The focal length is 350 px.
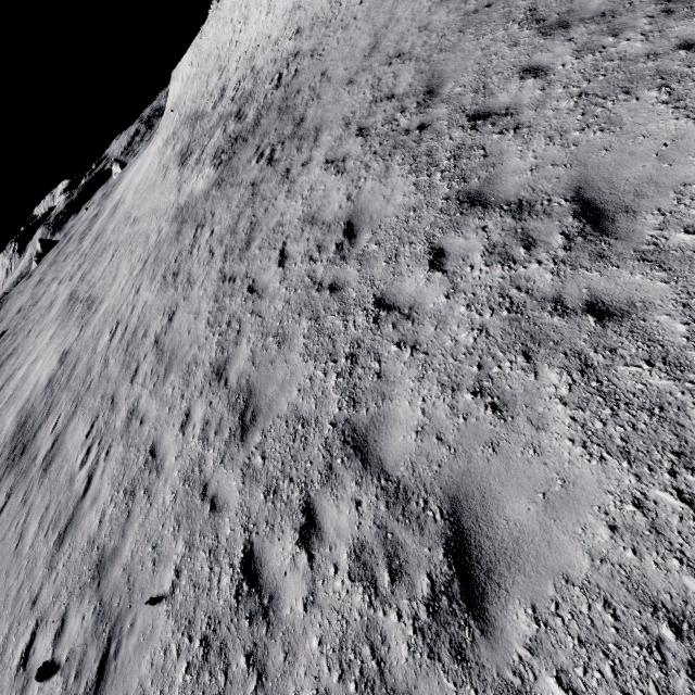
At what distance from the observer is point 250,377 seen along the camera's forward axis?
259 inches

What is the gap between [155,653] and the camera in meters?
4.73

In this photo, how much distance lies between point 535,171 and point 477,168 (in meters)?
1.02

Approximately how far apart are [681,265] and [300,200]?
26.1ft

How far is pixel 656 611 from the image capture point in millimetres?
2408

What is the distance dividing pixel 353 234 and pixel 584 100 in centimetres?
405

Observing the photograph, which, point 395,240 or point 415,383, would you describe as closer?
point 415,383

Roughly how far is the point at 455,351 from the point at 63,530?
9716 mm

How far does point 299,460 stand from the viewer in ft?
16.1

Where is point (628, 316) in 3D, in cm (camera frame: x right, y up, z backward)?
(274, 30, -340)

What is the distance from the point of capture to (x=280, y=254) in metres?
8.30

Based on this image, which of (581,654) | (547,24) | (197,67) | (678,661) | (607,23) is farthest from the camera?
(197,67)

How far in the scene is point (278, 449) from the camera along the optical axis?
17.2 ft

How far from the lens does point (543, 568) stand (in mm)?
2855

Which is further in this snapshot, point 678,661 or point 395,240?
point 395,240

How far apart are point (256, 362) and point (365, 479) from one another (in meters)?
3.46

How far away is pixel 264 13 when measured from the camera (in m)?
28.1

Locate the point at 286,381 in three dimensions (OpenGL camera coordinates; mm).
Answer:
(-1044, -582, -5910)

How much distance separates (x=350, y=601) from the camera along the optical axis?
3604mm

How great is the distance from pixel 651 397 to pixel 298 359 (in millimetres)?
4598

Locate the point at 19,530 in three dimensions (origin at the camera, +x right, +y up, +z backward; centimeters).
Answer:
(-913, -508, -966)

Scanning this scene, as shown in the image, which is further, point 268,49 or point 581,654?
point 268,49

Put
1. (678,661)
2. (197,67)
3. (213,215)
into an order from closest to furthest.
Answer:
(678,661) → (213,215) → (197,67)
